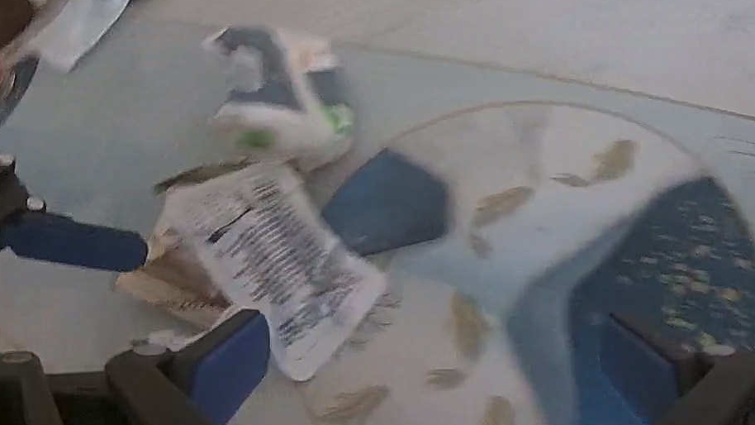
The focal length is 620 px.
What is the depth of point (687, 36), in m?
0.401
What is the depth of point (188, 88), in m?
0.434
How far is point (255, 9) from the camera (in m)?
0.484
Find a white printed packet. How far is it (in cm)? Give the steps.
Location: (250, 224)
Endpoints: (225, 295), (321, 221)
Size in pixels = sqrt((321 - 225)^2 + (295 - 221)^2) = 121 px
Actual size: about 6.1 cm
Distance from the camera = focal length * actual size / size in pixels = 620 * 6.1 / 121 = 31.3 cm
